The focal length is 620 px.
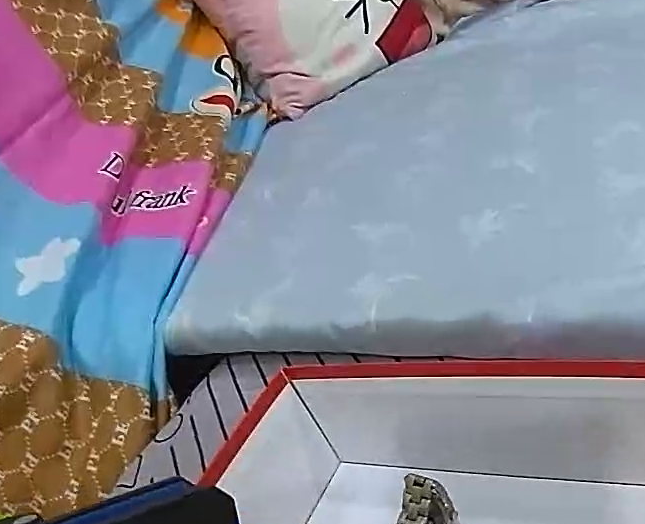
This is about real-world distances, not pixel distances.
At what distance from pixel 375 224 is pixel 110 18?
509 mm

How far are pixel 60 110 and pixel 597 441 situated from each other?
624mm

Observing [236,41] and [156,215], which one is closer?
[156,215]

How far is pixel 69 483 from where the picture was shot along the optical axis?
0.435m

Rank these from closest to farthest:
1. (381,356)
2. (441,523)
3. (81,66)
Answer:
(441,523), (381,356), (81,66)

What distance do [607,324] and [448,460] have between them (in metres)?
0.096

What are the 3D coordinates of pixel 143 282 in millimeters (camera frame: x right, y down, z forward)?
(-146, 11, 494)

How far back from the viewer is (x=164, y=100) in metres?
0.739

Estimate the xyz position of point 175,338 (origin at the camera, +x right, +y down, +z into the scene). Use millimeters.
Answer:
(-109, 52, 449)

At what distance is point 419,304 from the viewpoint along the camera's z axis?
0.330 metres

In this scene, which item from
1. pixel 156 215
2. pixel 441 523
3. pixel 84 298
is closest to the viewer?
pixel 441 523

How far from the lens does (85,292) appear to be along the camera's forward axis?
0.512 m

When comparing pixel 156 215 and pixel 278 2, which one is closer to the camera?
pixel 156 215

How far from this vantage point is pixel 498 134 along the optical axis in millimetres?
498

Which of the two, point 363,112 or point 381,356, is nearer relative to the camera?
point 381,356

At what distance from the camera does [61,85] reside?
629mm

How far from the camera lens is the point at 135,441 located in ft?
1.399

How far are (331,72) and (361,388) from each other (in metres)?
0.689

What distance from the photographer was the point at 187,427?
0.392m

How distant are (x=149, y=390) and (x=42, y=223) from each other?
0.221 meters

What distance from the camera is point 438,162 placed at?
0.492 meters

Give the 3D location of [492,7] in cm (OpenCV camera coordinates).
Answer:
(26.1, -45.0, 97.7)

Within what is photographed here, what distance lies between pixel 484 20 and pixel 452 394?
0.852 meters
